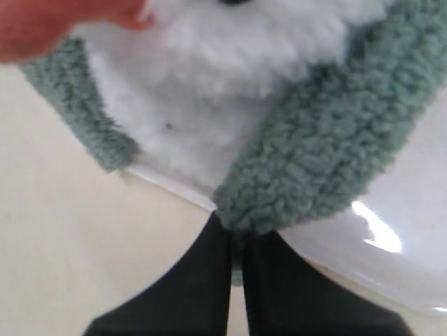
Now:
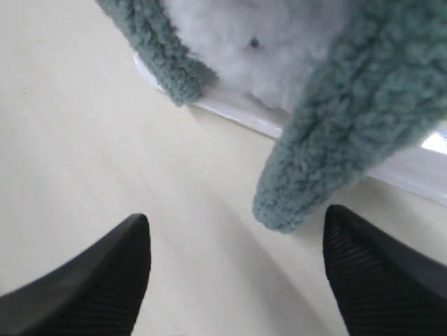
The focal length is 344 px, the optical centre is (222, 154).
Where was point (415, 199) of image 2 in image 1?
hidden
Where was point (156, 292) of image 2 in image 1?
out of view
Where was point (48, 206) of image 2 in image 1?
out of view
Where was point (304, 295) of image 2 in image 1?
out of view
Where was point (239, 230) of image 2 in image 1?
hidden
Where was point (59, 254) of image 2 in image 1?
out of view
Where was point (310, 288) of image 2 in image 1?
out of view
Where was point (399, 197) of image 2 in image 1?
hidden
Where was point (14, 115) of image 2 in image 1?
out of view
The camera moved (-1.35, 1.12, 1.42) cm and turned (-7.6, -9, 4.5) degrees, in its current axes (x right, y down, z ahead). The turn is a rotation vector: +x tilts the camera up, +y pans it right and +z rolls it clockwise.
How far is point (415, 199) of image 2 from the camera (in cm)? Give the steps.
In image 1: hidden, so can't triangulate
Depth by eye ≈ 15.7 cm
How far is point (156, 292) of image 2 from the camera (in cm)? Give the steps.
In image 1: out of view, so can't triangulate
Depth by eye ≈ 21.3 cm
